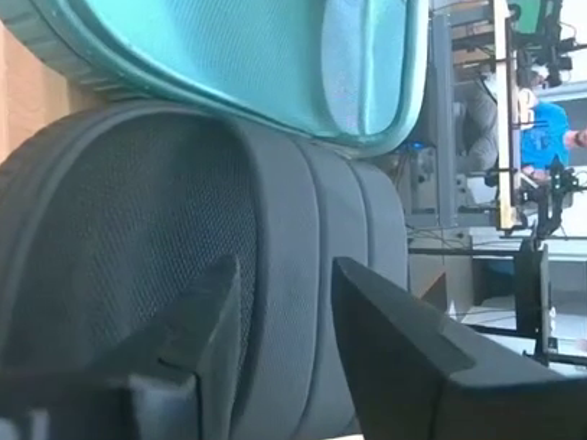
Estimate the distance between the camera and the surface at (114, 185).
10.7 centimeters
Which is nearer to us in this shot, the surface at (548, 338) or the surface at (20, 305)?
the surface at (20, 305)
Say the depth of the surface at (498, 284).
435.0 centimeters
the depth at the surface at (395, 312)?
8.3 centimeters
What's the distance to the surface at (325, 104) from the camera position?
21.3 centimeters
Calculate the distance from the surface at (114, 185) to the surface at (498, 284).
465.5 centimeters
